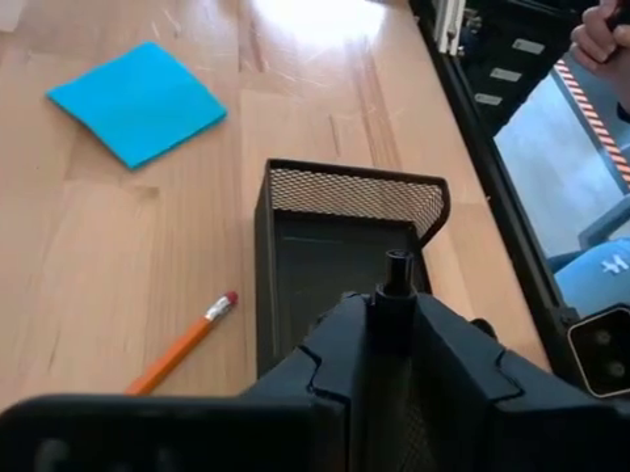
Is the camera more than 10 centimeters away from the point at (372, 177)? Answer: yes
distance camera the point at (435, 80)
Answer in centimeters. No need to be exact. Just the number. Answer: 40
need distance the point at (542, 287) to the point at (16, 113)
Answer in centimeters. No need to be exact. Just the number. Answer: 35
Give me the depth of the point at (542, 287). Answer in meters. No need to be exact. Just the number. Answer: 0.29
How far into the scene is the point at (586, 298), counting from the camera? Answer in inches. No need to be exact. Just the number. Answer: 27
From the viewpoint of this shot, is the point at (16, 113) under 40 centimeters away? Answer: yes
